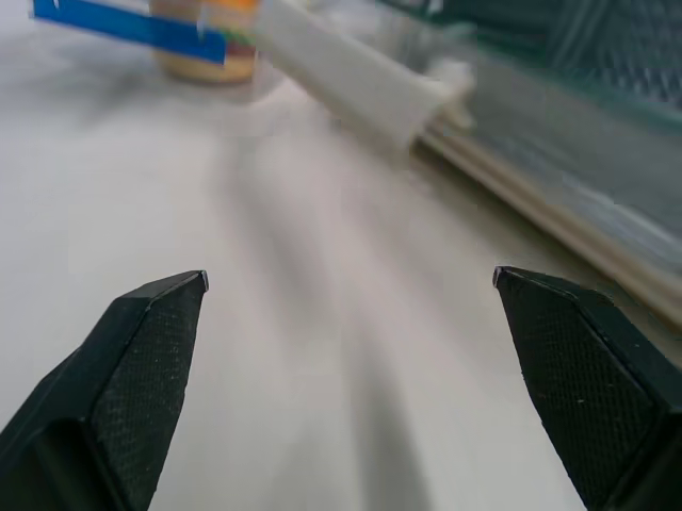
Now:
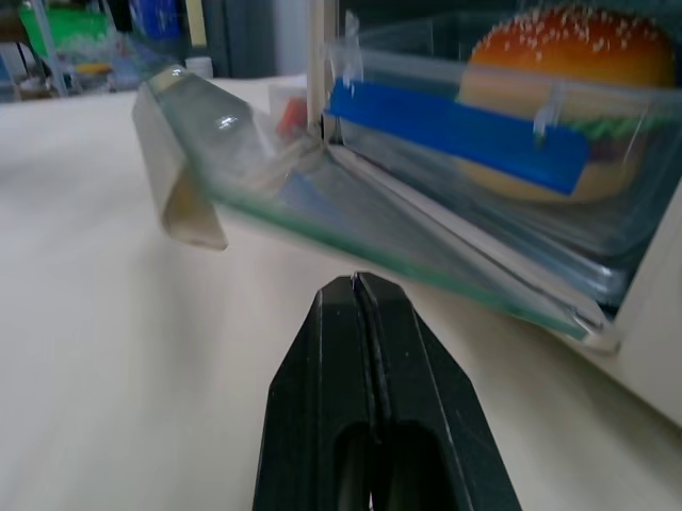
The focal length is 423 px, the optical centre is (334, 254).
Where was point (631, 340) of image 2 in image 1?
out of view
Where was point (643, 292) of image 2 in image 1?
out of view
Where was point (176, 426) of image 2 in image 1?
[294, 329]
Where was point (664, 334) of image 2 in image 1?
out of view
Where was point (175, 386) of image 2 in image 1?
[279, 293]
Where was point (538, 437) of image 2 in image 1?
hidden
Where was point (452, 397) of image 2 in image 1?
on the gripper
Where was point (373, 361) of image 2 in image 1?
on the gripper
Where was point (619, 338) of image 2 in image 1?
out of view
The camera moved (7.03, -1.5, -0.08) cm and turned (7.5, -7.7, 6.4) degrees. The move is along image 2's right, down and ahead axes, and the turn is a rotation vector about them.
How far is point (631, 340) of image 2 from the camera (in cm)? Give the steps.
In image 1: out of view, so can't triangulate
Depth ≈ 13.1 cm
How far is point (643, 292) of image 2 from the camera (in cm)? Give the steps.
In image 1: out of view, so can't triangulate
Depth ≈ 12.4 cm
